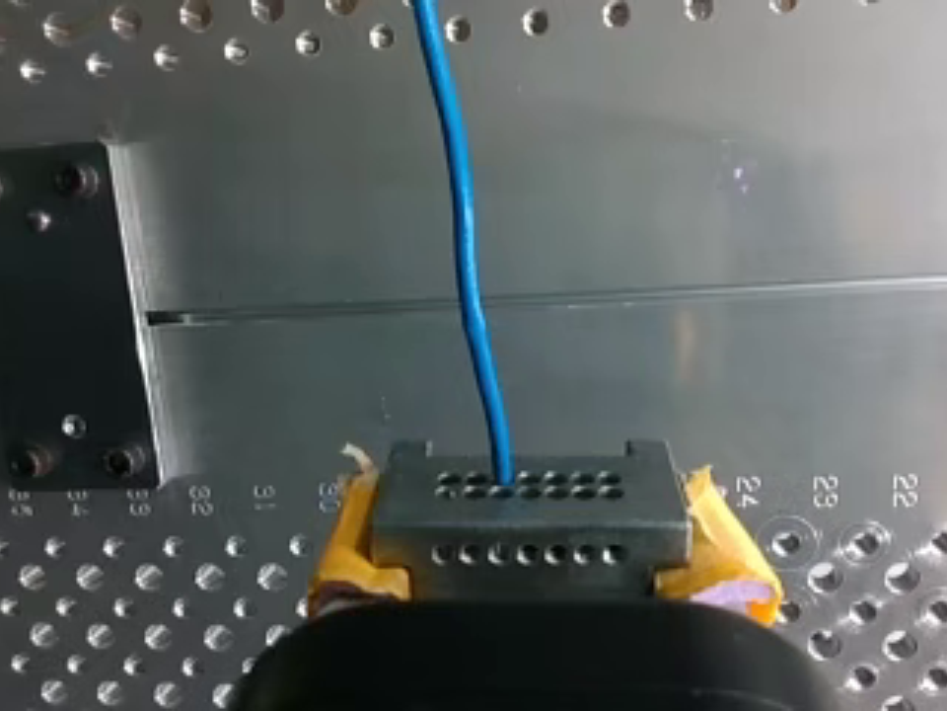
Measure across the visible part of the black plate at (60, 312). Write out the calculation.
Physical size ≈ 9.8 cm
Edges: (27, 148), (81, 488)
Size in pixels = √((81 − 27)² + (488 − 148)²) = 344 px
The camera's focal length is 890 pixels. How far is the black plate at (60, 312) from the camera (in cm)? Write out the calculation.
Depth = focal length × physical size / size in pixels = 890 × 9.8 / 344 = 25.4 cm
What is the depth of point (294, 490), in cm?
26.3
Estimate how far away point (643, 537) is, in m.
0.113
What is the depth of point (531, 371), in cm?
24.5
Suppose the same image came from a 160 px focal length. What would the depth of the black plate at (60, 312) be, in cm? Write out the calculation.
Depth = focal length × physical size / size in pixels = 160 × 9.8 / 344 = 4.6 cm
